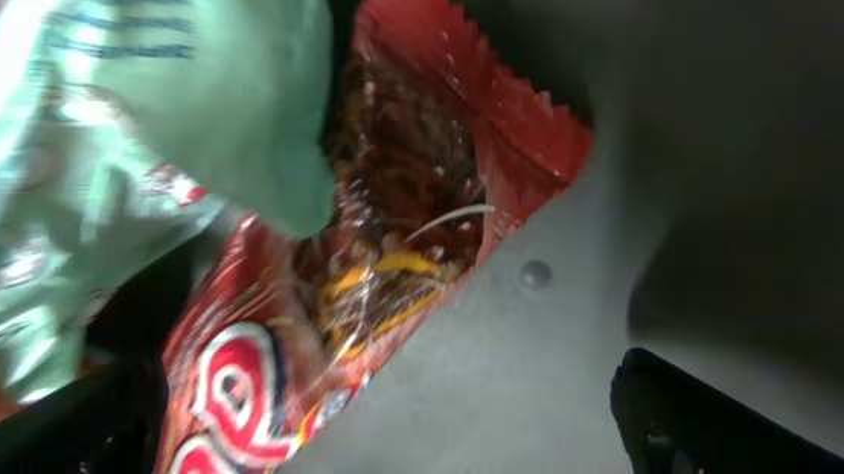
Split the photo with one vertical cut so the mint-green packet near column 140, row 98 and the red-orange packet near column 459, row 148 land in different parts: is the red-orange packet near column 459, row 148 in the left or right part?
right
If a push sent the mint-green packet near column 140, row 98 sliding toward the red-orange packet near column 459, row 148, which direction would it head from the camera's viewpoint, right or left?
right
